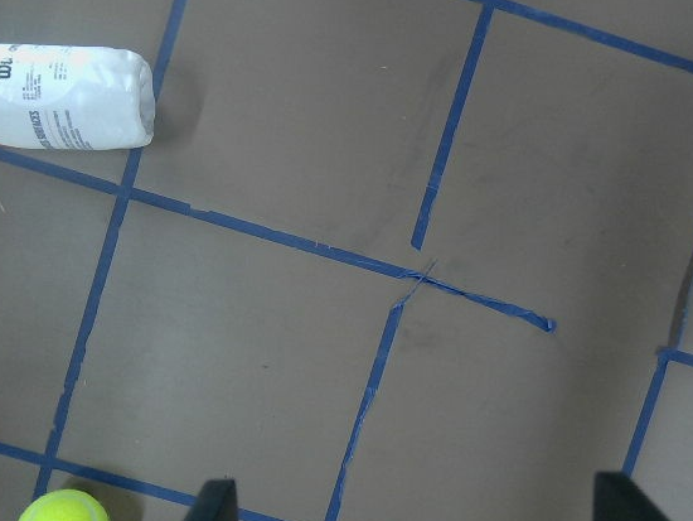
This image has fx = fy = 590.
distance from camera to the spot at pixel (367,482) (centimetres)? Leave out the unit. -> 49.9
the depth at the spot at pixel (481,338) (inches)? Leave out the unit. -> 19.5
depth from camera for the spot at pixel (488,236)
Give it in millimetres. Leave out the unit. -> 491
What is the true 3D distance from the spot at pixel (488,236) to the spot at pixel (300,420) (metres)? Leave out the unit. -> 0.223
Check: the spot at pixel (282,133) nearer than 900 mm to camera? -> yes
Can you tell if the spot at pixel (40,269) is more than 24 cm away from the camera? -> yes
